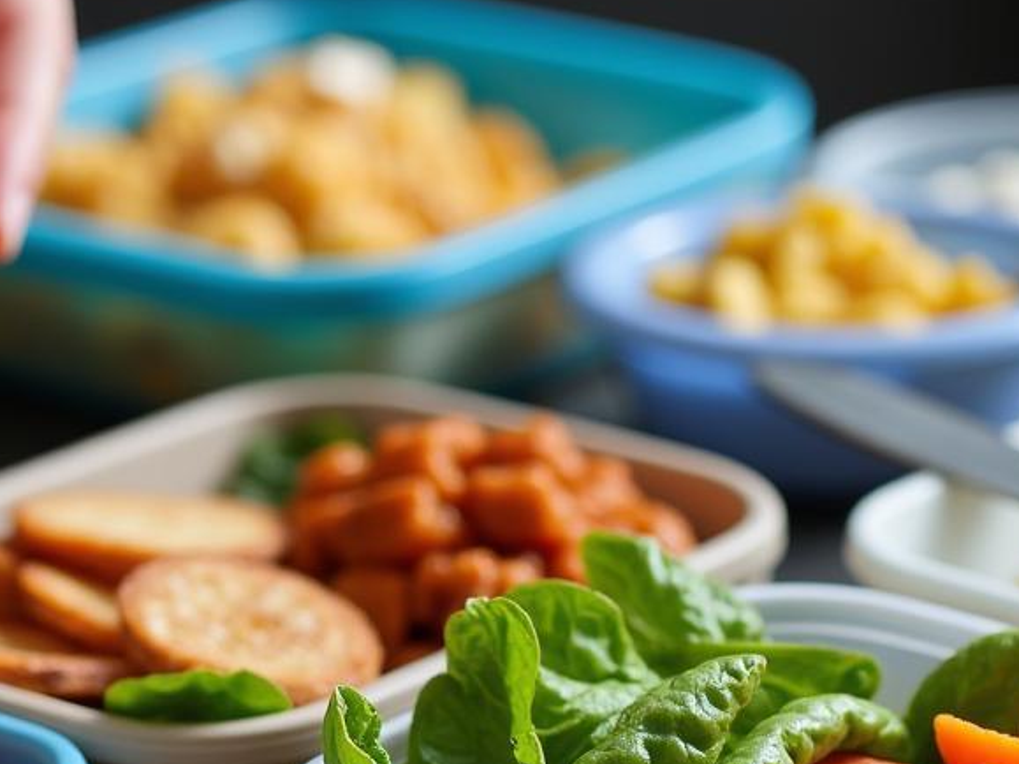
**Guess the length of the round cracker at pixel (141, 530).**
Approx. 0.051 meters

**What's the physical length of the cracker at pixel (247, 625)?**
Approx. 0.050 meters

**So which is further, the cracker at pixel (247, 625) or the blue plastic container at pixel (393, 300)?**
The blue plastic container

